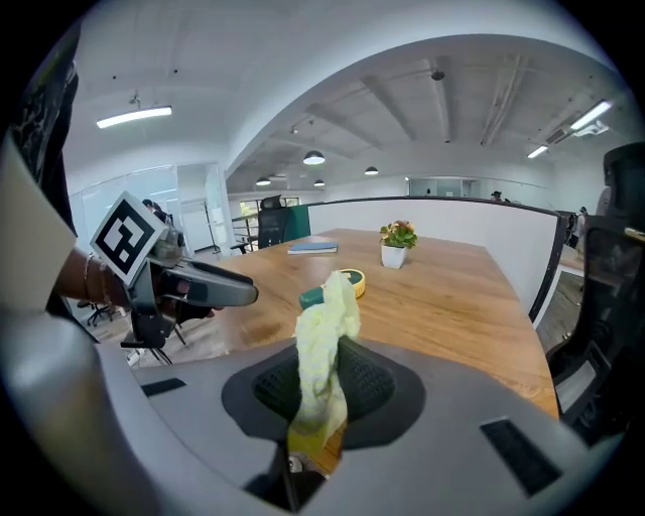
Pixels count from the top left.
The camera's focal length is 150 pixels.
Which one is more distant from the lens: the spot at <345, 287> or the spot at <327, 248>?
the spot at <327, 248>

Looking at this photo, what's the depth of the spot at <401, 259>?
around 41.2 cm

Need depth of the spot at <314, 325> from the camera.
around 9.5 cm

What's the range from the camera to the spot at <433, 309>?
around 25.1 cm

